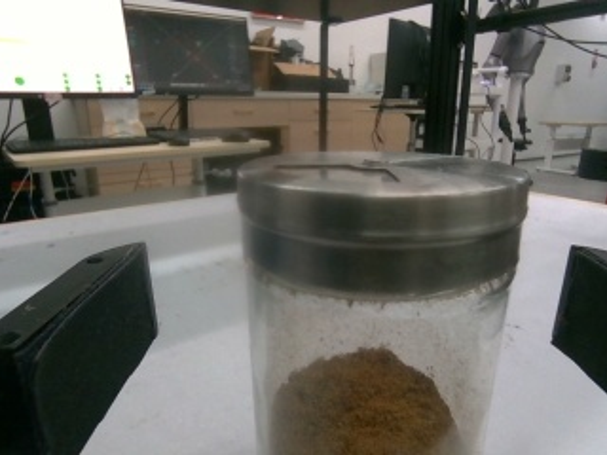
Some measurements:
1. Looking at this photo, what's the depth of the surface at (171, 93), in metres? Roughly is fine. Just the number.
1.6
2. The surface at (598, 67) further away than the surface at (418, 93)? True or false?
True
3. In three-dimensional space, how far apart are the surface at (418, 93) and the surface at (112, 368), in metres? Roughly is fine. Just the number.
2.3
4. How far away does the surface at (581, 33) sit from the point where this was shot, in metres? Roughly is fine. Just the number.
5.5
5. how far is the surface at (171, 93) from the surface at (581, 33) in real life
Measure in metres. Roughly is fine. Just the number.
6.1
6. For my depth test, please say which of the surface at (112, 368) and the surface at (556, 97) is the farther object.
surface at (556, 97)
7. Find the distance between the surface at (86, 46) and the camera. Measure in metres. Roughly is fine. Just the number.
1.4
8. How far is the surface at (556, 97) located from the surface at (86, 46), in metres? Roughly is fine. Just the number.
5.7
